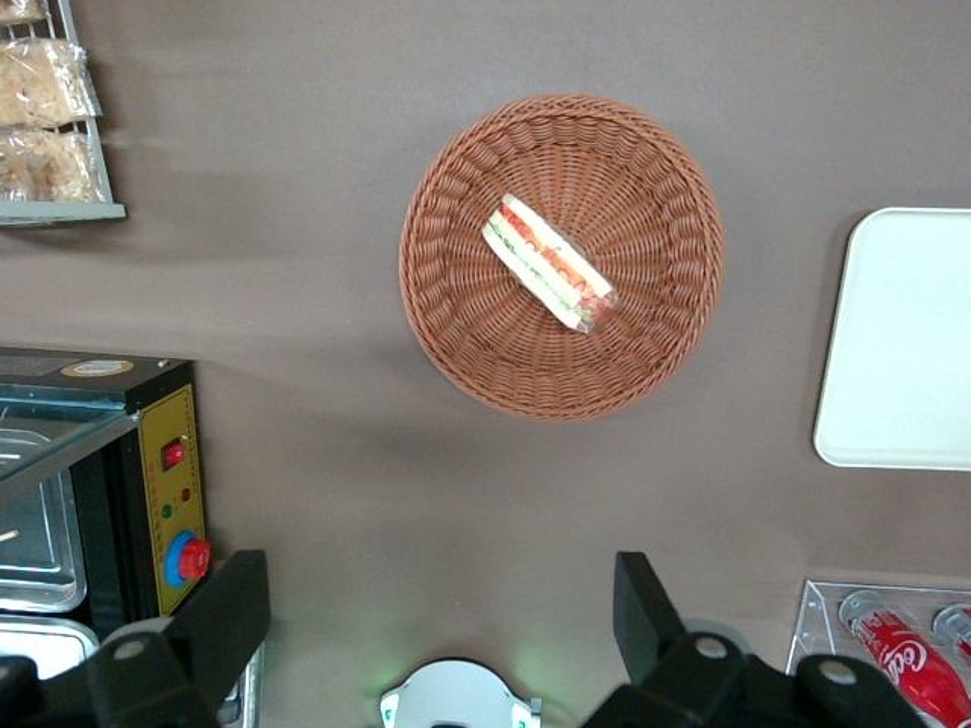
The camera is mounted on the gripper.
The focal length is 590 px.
wrist frame vert delta from the gripper axis to the sandwich = up by 0.087 m
the sandwich left or right of hand = right
measured fingertip distance to the round reddish-brown basket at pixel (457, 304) = 0.447 m
